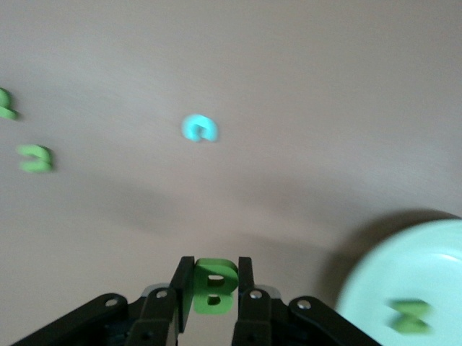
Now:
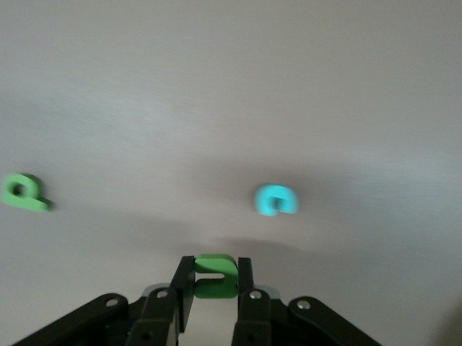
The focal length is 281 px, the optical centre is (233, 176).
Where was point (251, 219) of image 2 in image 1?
[170, 142]
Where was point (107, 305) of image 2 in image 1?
on the gripper
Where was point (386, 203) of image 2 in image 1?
[281, 142]
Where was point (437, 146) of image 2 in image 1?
[327, 100]
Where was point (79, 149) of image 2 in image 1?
[39, 70]
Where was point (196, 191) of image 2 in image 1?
[129, 114]
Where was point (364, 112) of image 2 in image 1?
[269, 64]
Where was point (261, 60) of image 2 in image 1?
[190, 12]
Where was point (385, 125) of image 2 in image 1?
[286, 77]
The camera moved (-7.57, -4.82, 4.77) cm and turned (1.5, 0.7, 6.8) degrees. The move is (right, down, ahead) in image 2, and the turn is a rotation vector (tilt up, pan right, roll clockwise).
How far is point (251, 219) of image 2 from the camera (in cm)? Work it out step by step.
Same point in image 1: (170, 142)
Lens distortion: small
With the camera's turn undone = (170, 142) rotated by (-1.5, -0.7, -6.8) degrees = (163, 157)
Disparity in x = 163 - 251 = -88 px
Pixels from centre = 163 - 233 = -70 px
Depth = (focal length × move right - pixels from centre × move ahead) / disparity = (281 × (-7.57) - (-70) × 4.77) / (-88) = (-2127.17 - (-333.9)) / (-88) = -1793.27 / (-88) = 20.4 cm
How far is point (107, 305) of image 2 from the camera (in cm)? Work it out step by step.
Same point in image 1: it moves with the camera, so can't triangulate
Estimated depth ≈ 10.7 cm
